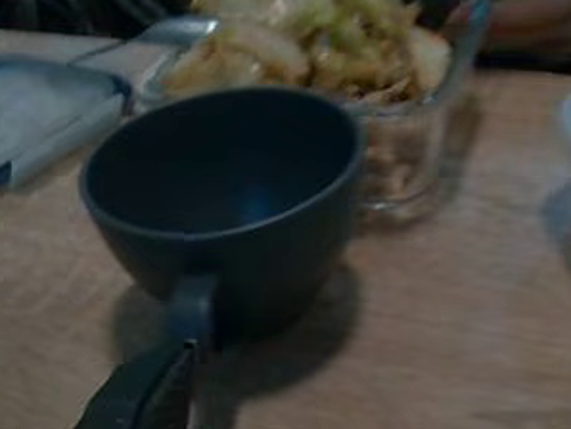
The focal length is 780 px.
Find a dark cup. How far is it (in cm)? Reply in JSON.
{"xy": [227, 244], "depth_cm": 23.1}
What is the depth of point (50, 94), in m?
0.455
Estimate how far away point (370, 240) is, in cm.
31.6
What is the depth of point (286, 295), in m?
0.259
